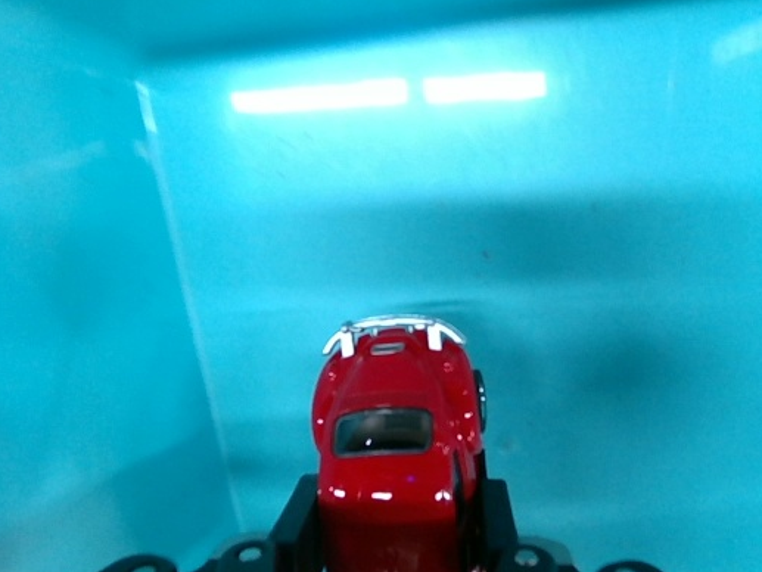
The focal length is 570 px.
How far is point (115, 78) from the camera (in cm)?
17.4
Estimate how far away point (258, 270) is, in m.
0.200
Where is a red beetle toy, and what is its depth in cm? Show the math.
Location: (398, 501)
Edge pixels: (319, 488), (478, 486)
Size in the image = sqrt((478 - 319)**2 + (488 - 486)**2) = 159 px
Real size ~ 3.9 cm
Distance = focal length * real size / size in the image = 570 * 3.9 / 159 = 14.0 cm
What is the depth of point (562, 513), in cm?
22.0
